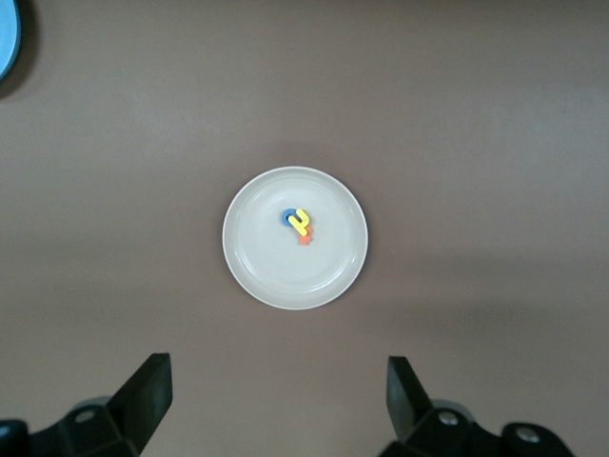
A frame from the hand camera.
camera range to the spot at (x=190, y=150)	518mm
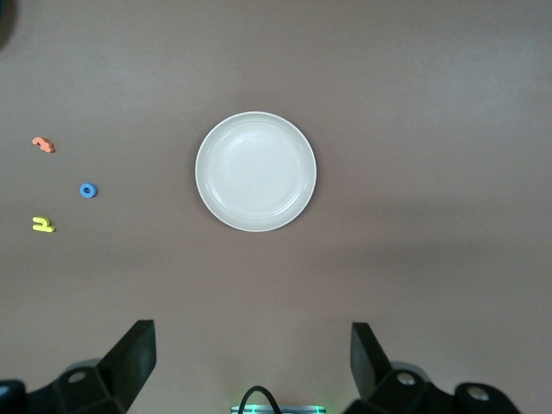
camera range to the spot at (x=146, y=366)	140mm
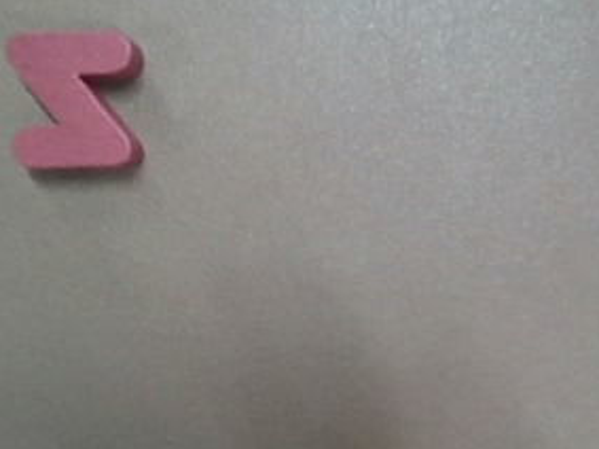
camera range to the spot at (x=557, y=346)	151mm
